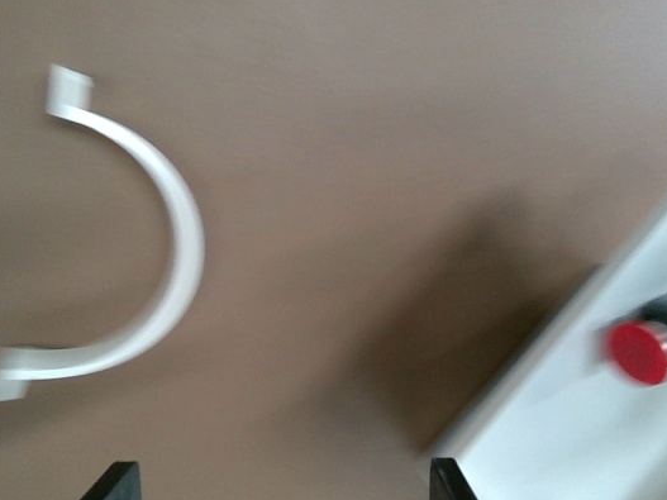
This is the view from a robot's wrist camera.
Distance from the end of the fingers to the red-capped button, please.
=> Approx. 256 millimetres.
